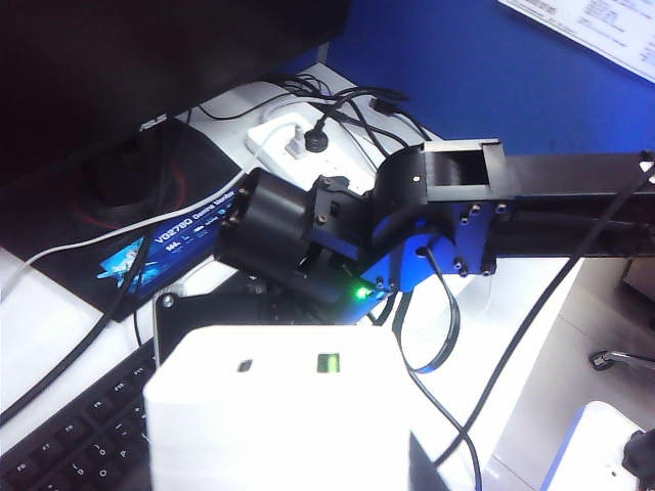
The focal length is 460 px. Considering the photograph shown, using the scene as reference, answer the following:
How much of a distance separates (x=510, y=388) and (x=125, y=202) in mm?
504

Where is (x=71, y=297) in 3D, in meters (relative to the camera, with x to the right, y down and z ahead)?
(-0.264, 0.050, 0.466)

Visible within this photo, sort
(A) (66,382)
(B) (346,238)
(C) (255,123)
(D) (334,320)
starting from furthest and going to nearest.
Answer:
(C) (255,123), (A) (66,382), (D) (334,320), (B) (346,238)

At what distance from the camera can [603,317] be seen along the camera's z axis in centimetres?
177.3

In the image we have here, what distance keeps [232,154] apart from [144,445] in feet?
1.27

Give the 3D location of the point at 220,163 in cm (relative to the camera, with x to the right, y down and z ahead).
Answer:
(-15.3, -11.1, 61.4)

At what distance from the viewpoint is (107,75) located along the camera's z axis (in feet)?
1.17

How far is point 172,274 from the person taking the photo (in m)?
0.50

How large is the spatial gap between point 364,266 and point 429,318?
0.985 ft

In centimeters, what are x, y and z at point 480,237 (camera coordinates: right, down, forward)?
(7.8, -0.5, 25.1)

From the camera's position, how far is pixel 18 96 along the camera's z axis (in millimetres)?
310

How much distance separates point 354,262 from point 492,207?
8.4cm

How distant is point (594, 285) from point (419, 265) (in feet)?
6.17

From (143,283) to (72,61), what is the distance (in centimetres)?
23.1

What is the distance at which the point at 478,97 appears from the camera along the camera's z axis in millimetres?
777

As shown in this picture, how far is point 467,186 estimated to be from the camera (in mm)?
243

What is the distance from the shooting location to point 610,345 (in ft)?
5.55

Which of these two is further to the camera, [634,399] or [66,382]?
[634,399]

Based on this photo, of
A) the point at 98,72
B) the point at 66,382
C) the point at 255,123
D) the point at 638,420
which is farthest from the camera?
the point at 638,420

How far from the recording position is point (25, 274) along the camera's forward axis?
0.47 m

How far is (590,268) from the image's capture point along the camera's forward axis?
1.92 m

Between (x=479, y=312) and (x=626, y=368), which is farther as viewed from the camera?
(x=626, y=368)

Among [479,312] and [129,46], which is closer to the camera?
[129,46]
